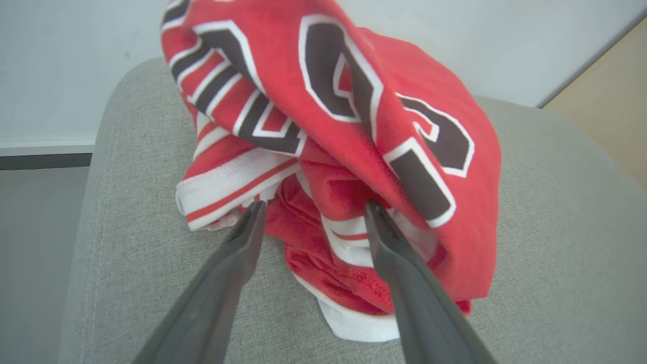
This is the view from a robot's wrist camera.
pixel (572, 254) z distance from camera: 227 millimeters
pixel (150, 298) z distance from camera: 123 millimeters
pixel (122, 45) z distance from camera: 374 millimeters
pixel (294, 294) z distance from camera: 136 millimeters
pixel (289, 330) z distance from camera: 128 millimeters
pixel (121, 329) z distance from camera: 115 millimeters
